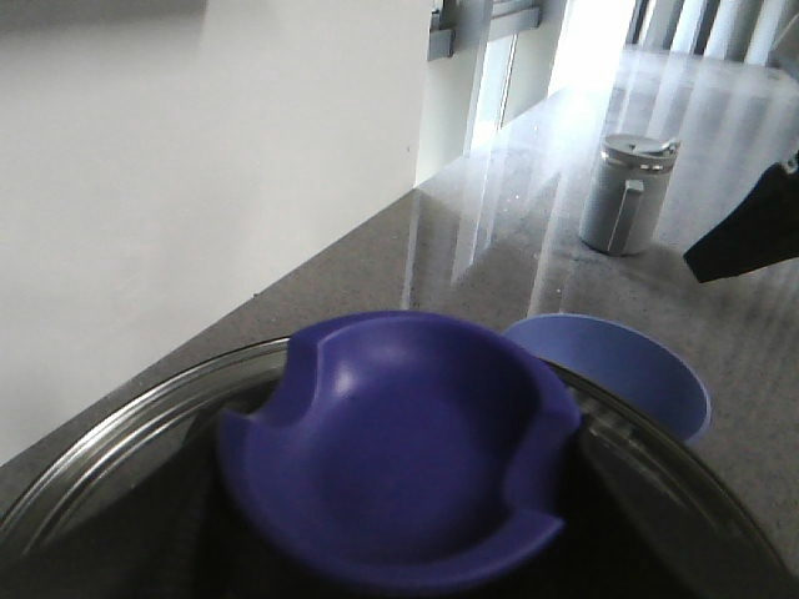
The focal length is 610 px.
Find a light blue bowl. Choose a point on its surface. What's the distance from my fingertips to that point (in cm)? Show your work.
Where the fingertips would meet: at (398, 449), depth ≈ 11.6 cm
Light blue bowl: at (612, 355), depth ≈ 49.5 cm
Ahead = object depth - fingertip depth = 49.5 - 11.6 = 37.9 cm
Right of the fingertips ≈ 17.0 cm
Down from the fingertips ≈ 3.2 cm
Distance = √(ahead² + right² + down²) = √(37.9² + 17.0² + 3.2²) = 41.7 cm
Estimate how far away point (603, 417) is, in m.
0.160
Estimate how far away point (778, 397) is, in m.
0.532
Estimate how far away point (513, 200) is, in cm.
85.4
